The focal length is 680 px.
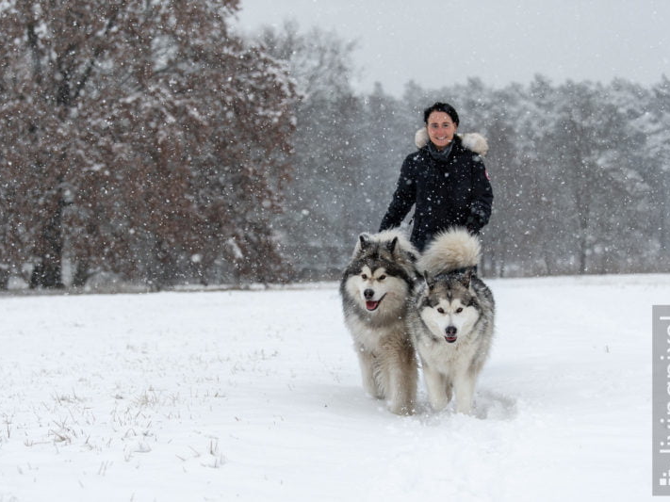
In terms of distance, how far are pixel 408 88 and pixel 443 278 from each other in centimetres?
4561

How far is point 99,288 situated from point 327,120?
788 inches

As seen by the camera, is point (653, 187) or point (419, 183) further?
point (653, 187)

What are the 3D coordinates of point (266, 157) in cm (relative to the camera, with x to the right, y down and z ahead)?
(-241, -326, 2383)

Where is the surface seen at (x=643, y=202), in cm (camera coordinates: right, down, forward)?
(1920, -305, 4276)

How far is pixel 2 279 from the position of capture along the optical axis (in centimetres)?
2402

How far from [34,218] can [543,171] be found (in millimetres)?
28560

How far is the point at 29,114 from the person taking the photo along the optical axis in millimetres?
19729

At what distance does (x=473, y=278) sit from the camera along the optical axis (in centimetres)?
564

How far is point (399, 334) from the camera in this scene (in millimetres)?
5758

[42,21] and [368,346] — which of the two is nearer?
[368,346]

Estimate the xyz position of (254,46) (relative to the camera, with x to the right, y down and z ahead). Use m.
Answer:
(-2.82, -7.21, 24.01)

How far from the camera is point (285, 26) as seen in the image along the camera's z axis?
1321 inches

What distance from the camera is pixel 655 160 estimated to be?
43395mm

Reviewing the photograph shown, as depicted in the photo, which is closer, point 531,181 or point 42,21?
point 42,21

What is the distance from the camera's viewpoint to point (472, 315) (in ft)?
17.3

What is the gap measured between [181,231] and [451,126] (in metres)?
16.5

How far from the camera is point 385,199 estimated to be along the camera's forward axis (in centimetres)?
4101

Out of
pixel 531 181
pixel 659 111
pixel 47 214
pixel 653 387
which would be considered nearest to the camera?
pixel 653 387

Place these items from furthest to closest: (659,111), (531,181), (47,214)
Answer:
(659,111), (531,181), (47,214)

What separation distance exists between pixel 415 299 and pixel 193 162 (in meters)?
18.8

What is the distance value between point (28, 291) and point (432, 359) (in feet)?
61.2

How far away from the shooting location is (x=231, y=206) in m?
23.6
